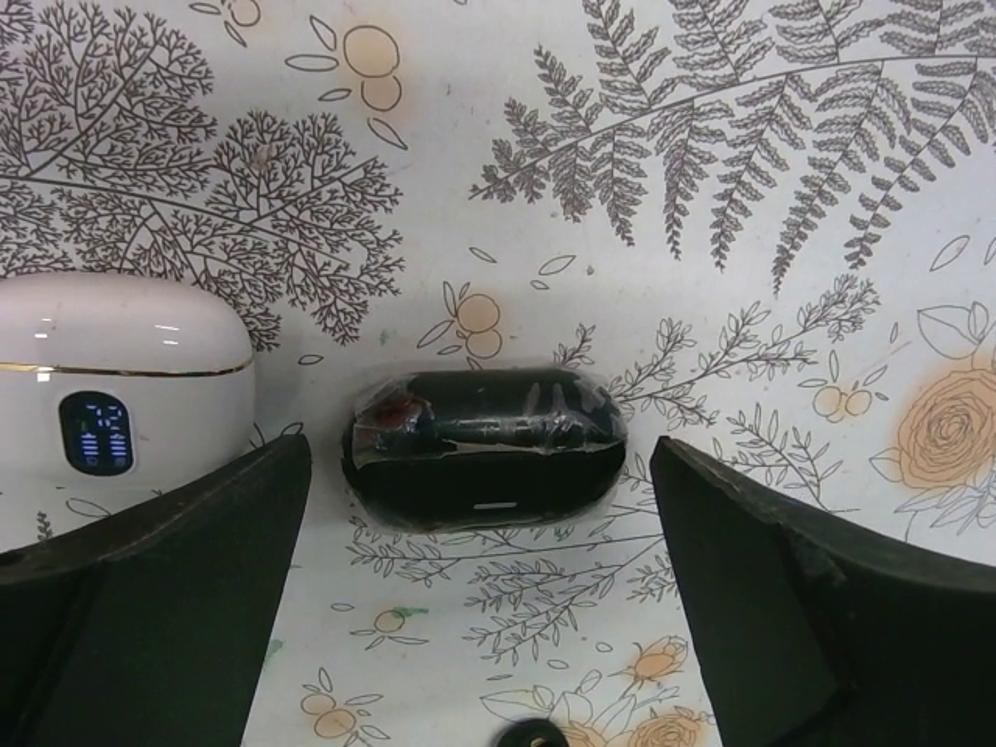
What's the straight-line gap from fingertip to the white charging case at pixel (129, 377) in millimetres? Digits only. 77
How far is the fingertip position from the lid at pixel (64, 319) in millimetres? Digits only. 90
Along the viewing direction, how far away is the black charging case at pixel (447, 450) in millimetres? Digits only. 130
Is the black charging case at pixel (447, 450) left or right of the gripper, and by how much in millimetres? Digits only. Use signs: + is right. -7
